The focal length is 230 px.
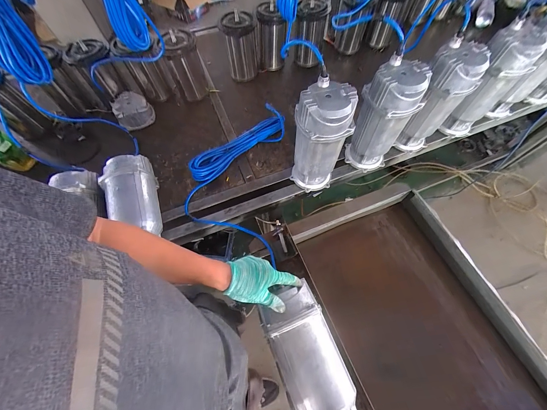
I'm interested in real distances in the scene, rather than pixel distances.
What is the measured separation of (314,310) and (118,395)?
0.356 m

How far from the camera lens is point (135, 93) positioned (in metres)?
0.869

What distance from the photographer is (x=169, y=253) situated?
16.31 inches

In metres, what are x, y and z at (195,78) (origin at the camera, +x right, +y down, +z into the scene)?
(-0.300, -0.489, 0.888)

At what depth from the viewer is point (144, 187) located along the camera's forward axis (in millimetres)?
626

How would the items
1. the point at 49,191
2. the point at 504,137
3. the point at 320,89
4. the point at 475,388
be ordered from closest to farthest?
the point at 49,191, the point at 320,89, the point at 475,388, the point at 504,137

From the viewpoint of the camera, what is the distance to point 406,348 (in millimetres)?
673

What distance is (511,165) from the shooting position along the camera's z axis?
168.0 cm

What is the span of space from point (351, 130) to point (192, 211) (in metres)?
0.508

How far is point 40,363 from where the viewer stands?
14.6 cm

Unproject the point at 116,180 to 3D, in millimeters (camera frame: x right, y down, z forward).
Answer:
(-420, -66, 615)

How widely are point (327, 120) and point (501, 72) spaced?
1.801ft

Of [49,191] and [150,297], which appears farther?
[49,191]

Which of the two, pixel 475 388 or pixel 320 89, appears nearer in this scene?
pixel 320 89

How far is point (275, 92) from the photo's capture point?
1.022 meters

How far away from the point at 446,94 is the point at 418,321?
63.2cm

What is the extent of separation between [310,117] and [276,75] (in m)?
0.760

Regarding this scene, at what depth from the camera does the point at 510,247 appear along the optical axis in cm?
150.0

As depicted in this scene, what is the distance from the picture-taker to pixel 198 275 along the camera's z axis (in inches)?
16.48

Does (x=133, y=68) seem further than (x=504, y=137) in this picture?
No

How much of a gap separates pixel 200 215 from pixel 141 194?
172 mm

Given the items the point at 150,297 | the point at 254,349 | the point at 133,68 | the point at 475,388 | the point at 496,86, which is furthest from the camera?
the point at 254,349

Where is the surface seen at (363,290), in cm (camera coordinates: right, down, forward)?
(29.4, 28.0, 75.0)
